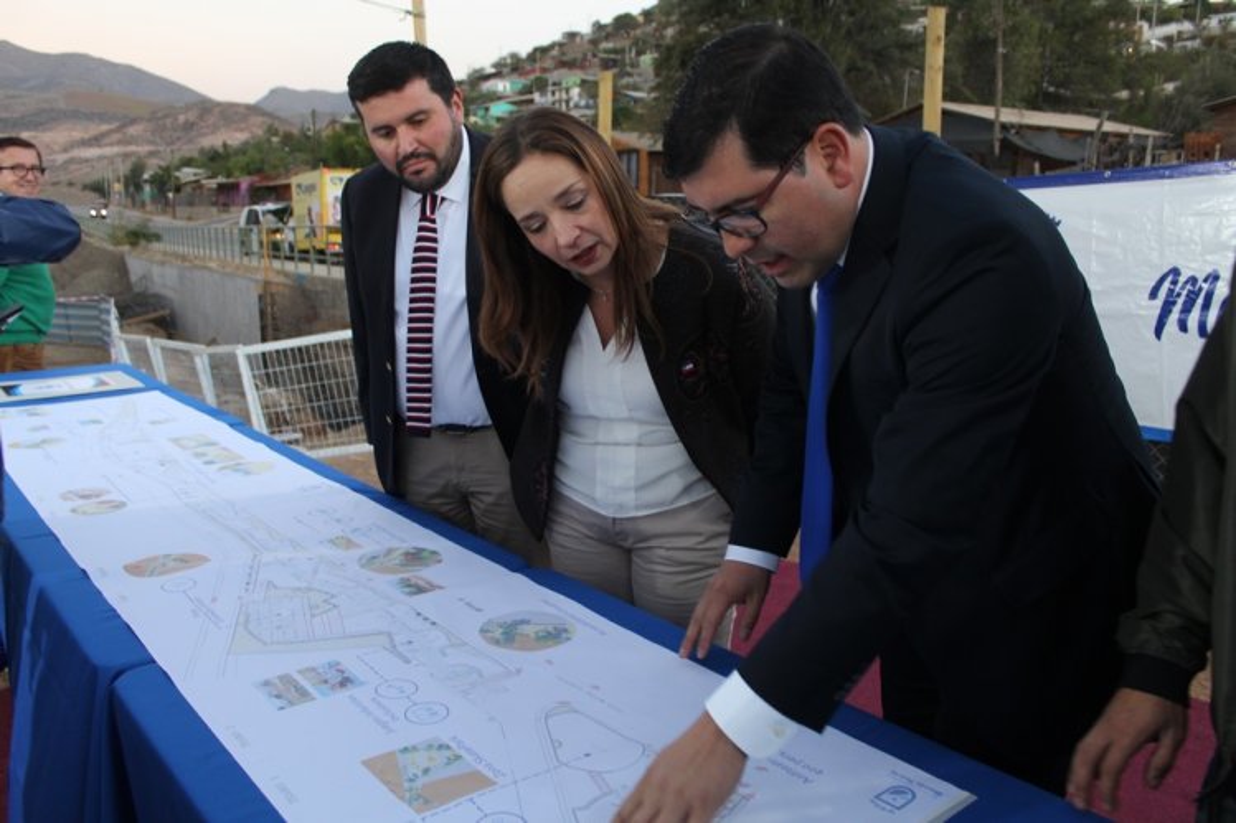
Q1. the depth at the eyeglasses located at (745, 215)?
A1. ~152 centimetres

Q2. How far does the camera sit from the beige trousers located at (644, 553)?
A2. ~230 centimetres

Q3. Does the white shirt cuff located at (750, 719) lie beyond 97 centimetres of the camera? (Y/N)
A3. Y

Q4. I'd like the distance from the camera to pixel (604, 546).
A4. ~235 centimetres

